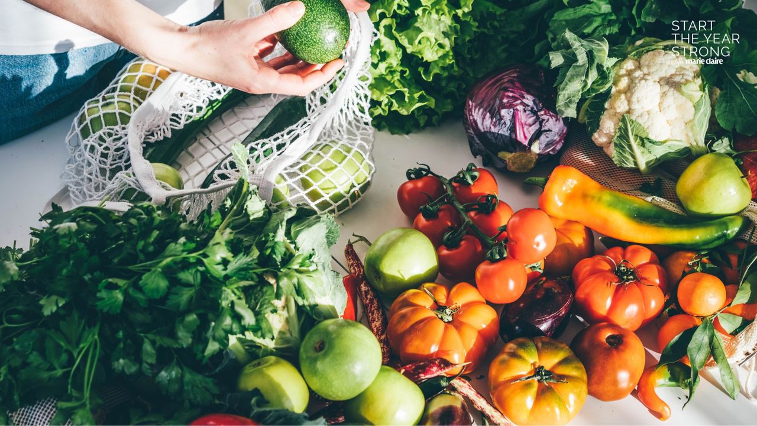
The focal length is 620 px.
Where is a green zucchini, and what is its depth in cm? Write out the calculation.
Position in the image: (268, 129)
Edges: (200, 186), (304, 99)
Span in the image = sqrt((304 - 200)^2 + (186 - 99)^2) = 136 px
Actual span: about 15.6 cm
Distance from the camera = focal length * actual span / span in the image = 620 * 15.6 / 136 = 71.1 cm
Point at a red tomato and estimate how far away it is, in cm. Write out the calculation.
Position in the image: (620, 287)
Edges: (575, 291), (666, 282)
Span in the image = sqrt((666 - 575)^2 + (291 - 282)^2) = 91 px
Actual span: about 8.7 cm
Distance from the camera = focal length * actual span / span in the image = 620 * 8.7 / 91 = 59.3 cm
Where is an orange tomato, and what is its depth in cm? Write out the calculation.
Position in the image: (442, 324)
Edges: (388, 322), (499, 328)
Span in the image = sqrt((499 - 388)^2 + (328 - 322)^2) = 111 px
Actual span: about 10.1 cm
Distance from the camera = focal length * actual span / span in the image = 620 * 10.1 / 111 = 56.4 cm
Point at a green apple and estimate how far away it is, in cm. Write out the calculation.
Position in the image: (339, 358)
Edges: (313, 391), (365, 326)
Span in the image = sqrt((365 - 313)^2 + (391 - 326)^2) = 83 px
Actual span: about 6.5 cm
Distance from the camera = focal length * actual span / span in the image = 620 * 6.5 / 83 = 48.6 cm
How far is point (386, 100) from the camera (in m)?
0.739
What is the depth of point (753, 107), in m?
0.613
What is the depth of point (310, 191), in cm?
65.2
